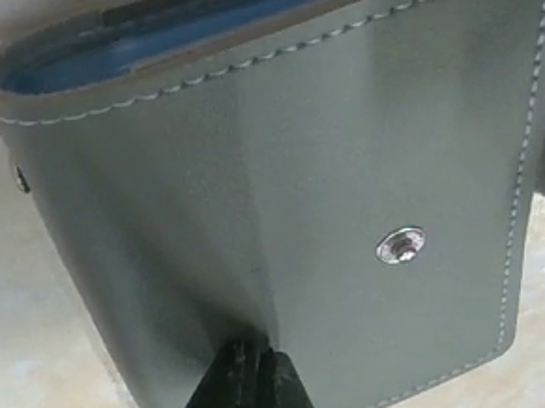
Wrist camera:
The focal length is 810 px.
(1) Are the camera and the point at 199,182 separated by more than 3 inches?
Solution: Yes
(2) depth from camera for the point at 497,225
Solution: Roughly 5.6 inches
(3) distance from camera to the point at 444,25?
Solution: Roughly 4.3 inches
